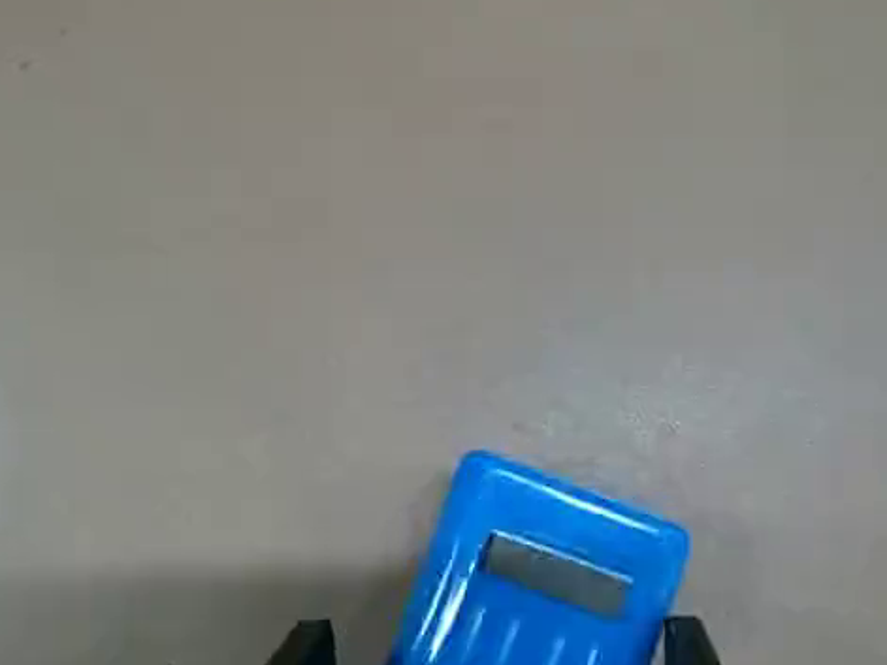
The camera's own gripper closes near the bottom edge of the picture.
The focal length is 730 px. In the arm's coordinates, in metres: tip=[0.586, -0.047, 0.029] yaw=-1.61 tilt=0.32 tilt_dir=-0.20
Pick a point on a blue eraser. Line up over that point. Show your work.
Blue eraser: at (515, 652)
Going straight down, the gripper lands at: (504, 637)
Error right in the picture ≈ 0.002 m
Error up in the picture ≈ -0.002 m
Picture right, in the arm's axes = (cos(yaw), sin(yaw)) = (cos(-1.61), sin(-1.61)) = (-0.039, -0.999)
Picture up, in the arm's axes = (-sin(yaw), cos(yaw)) = (0.999, -0.039)
Move = error right * picture right + error up * picture up = 0.002 * (-0.039, -0.999) + (-0.002) * (0.999, -0.039) = (-0.002, -0.002) m
Goal = tip + move = (0.586, -0.047) + (-0.002, -0.002) = (0.584, -0.049) m
Distance to move = sqrt((-0.002)^2 + (-0.002)^2) = 0.003 m
Lined up before the move (within 0.02 m)? 0.003 < 0.02, so yes
